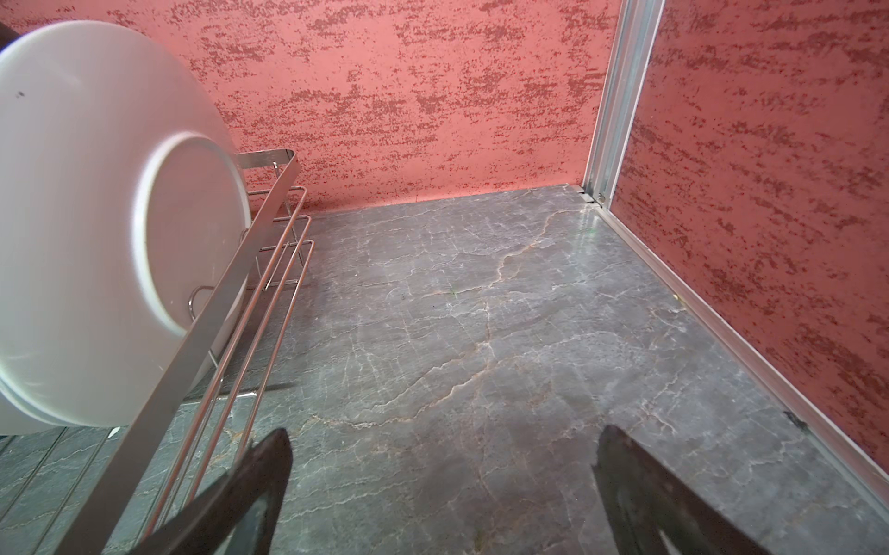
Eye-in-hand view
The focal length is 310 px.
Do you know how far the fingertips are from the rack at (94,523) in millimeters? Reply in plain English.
I estimate 94 mm.
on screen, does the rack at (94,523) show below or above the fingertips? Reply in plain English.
In the photo, the rack at (94,523) is below the fingertips.
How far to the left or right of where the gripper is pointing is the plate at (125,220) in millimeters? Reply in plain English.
Maybe 135 mm left.
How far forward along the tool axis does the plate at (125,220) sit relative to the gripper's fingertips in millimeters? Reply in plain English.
About 70 mm along the axis.
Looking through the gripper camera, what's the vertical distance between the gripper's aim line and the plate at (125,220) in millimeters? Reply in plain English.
It's 44 mm up.
